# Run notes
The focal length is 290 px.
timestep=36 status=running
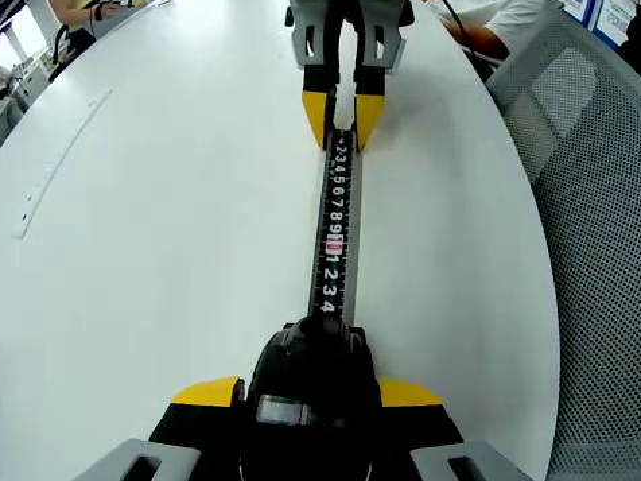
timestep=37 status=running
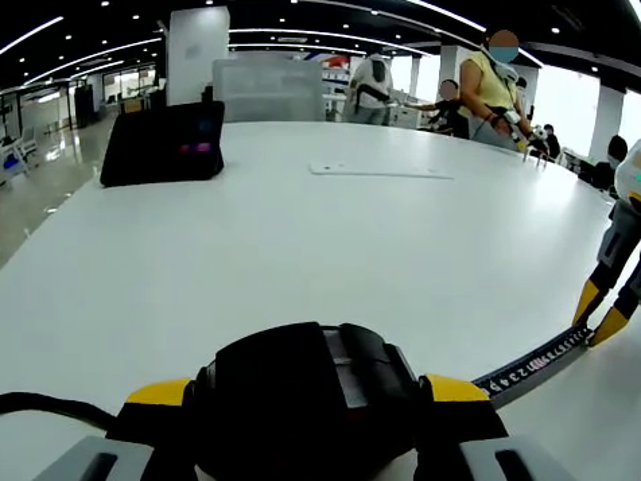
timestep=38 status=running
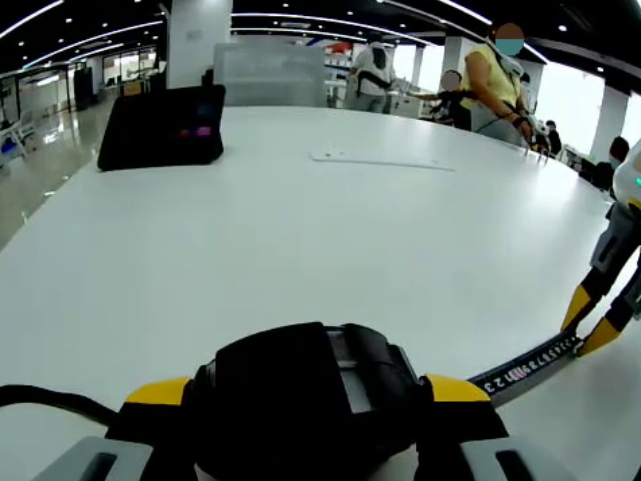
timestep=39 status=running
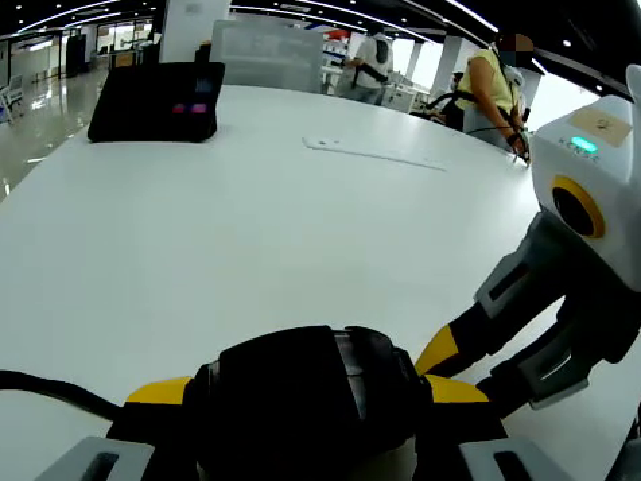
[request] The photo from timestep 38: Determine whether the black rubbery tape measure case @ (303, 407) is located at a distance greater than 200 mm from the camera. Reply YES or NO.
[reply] NO
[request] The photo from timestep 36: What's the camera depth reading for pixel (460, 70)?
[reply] It's 298 mm away.
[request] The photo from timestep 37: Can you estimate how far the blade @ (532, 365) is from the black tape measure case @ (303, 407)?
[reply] It's about 192 mm.
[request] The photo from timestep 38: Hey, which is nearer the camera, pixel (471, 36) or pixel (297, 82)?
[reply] Pixel (297, 82) is nearer the lens.
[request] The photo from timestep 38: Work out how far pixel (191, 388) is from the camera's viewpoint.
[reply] It's roughly 85 mm from the lens.
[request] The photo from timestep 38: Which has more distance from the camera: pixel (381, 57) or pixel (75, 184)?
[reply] Pixel (381, 57), it's more distant.
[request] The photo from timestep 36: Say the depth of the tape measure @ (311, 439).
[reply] I'd estimate 69 mm.
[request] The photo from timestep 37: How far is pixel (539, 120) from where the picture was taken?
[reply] I'd say 4296 mm.
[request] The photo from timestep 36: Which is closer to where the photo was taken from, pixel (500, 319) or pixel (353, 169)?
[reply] Should be pixel (500, 319).
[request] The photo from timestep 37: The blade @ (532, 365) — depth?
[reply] Close to 154 mm.
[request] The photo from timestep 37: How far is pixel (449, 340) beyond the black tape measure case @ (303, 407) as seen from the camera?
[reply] Something like 128 mm.
